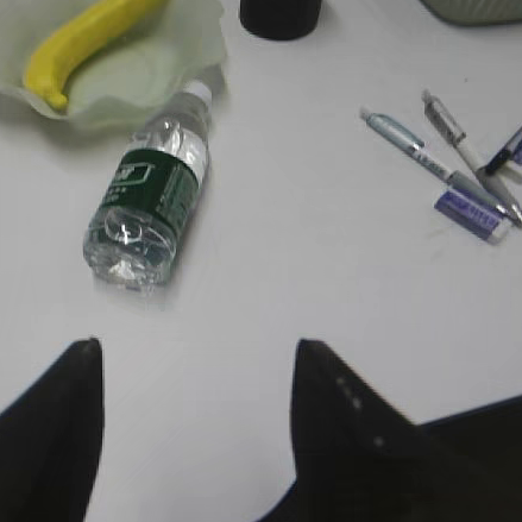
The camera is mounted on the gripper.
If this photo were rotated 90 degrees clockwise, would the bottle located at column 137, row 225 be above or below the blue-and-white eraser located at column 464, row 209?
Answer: above
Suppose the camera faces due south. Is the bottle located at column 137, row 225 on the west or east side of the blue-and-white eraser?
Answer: east
